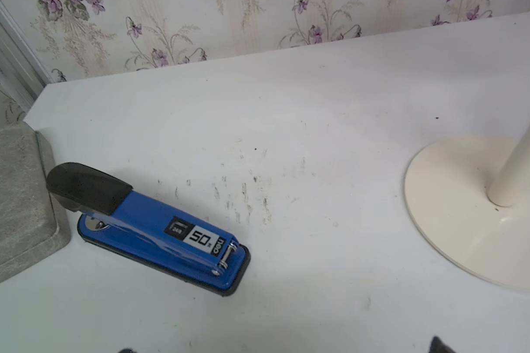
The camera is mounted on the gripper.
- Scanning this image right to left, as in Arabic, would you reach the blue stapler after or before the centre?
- After
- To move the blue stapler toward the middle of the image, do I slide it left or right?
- Right
